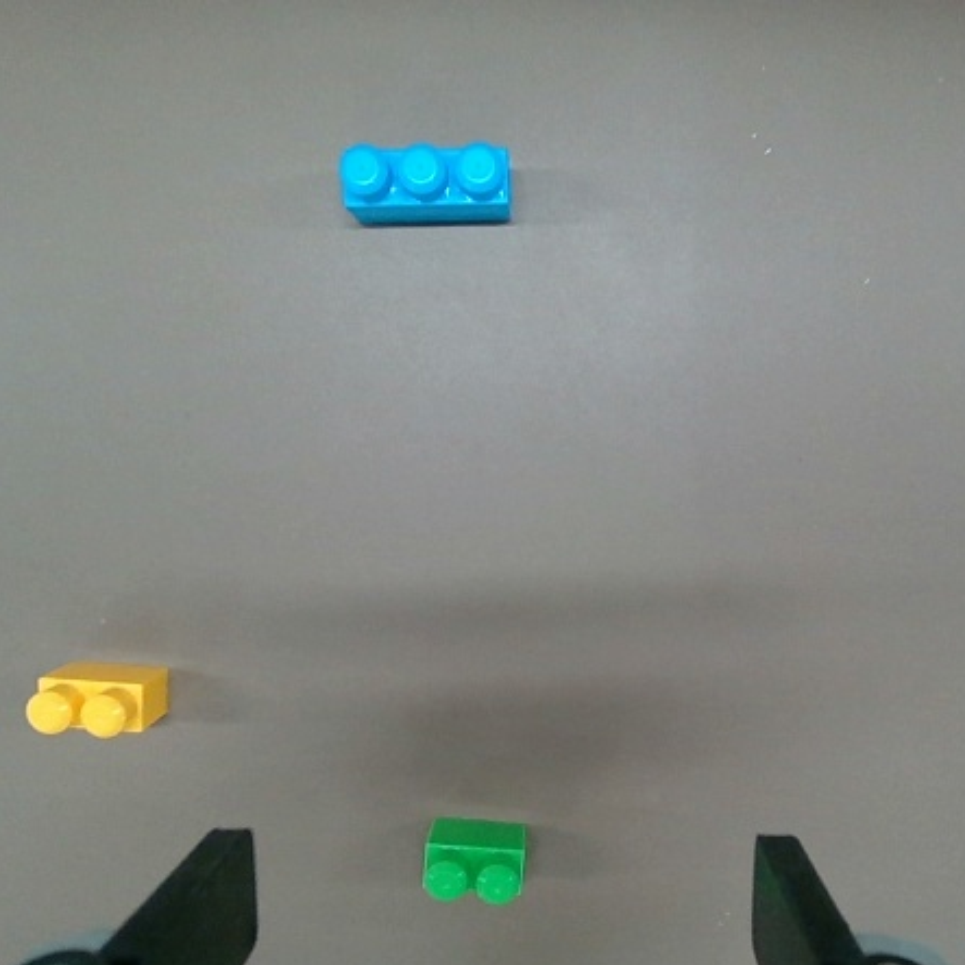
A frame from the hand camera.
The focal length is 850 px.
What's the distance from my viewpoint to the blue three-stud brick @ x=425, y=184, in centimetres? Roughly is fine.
46 centimetres.
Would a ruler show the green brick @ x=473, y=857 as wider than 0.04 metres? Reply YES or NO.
YES.
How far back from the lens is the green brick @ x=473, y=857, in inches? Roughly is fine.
21 inches.
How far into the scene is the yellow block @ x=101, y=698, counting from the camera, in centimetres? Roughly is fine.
49 centimetres.
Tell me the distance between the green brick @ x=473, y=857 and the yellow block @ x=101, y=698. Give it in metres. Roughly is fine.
0.24 metres.
